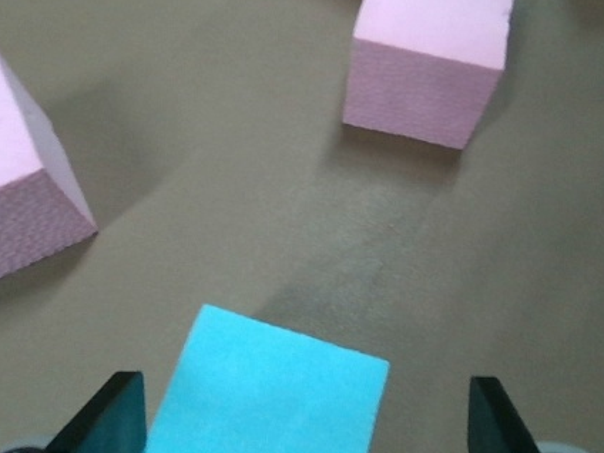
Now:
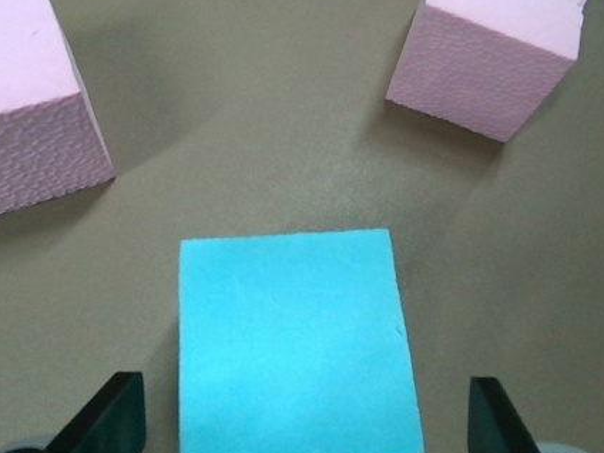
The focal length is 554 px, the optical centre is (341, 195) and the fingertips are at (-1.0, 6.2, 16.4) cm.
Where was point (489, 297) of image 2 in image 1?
[457, 299]
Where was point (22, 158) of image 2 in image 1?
[5, 230]
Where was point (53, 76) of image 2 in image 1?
[18, 157]
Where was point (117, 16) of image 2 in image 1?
[87, 81]
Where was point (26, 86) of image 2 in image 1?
out of view
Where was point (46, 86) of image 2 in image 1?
[13, 166]
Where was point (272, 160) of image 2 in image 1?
[240, 196]
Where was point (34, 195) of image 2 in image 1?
[26, 258]
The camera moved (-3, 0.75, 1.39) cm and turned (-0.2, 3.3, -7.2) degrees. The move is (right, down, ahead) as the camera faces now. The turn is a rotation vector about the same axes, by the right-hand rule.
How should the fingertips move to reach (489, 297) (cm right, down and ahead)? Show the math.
Match in image 1: (457, 299)
Lens distortion: small
Corrected for the turn = (457, 299) rotated by (0.2, -3.3, 7.2) degrees = (410, 308)
Shift in x = 410 − 489 = -79 px
Pixels from centre = 410 − 341 = 69 px
Depth = (focal length × move right − pixels from centre × move ahead) / shift = (554 × (-3) − 69 × 1.39) / (-79) = (-1662 − 95.91) / (-79) = -1757.91 / (-79) = 22.3 cm
Right of the camera = (x − centre x) × depth / focal length = (489 − 341) × 22.3 / 554 = 6.0 cm
Down from the camera = (y − centre y) × depth / focal length = (297 − 195) × 22.3 / 554 = 4.1 cm
From the fingertips = (right, down, depth) − fingertips = (6.0, 4.1, 22.3) − (-1.0, 6.2, 16.4) = (7.0, -2.1, 5.9) cm
Between the fingers? no
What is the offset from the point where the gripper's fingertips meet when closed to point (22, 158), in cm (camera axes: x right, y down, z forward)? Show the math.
Match in image 1: (5, 230)
Lens distortion: small
Corrected for the turn = (5, 230) rotated by (0.2, -3.3, 7.2) degrees = (-42, 183)
Shift in x = -42 − 22 = -64 px
Pixels from centre = -42 − 341 = -383 px
Depth = (focal length × move right − pixels from centre × move ahead) / shift = (554 × (-3) − (-383) × 1.39) / (-64) = (-1662 − (-532.37)) / (-64) = -1129.63 / (-64) = 17.7 cm
Right of the camera = (x − centre x) × depth / focal length = (22 − 341) × 17.7 / 554 = -10.2 cm
Down from the camera = (y − centre y) × depth / focal length = (158 − 195) × 17.7 / 554 = -1.2 cm
From the fingertips = (right, down, depth) − fingertips = (-10.2, -1.2, 17.7) − (-1.0, 6.2, 16.4) = (-9.2, -7.4, 1.3) cm
Between the fingers? no
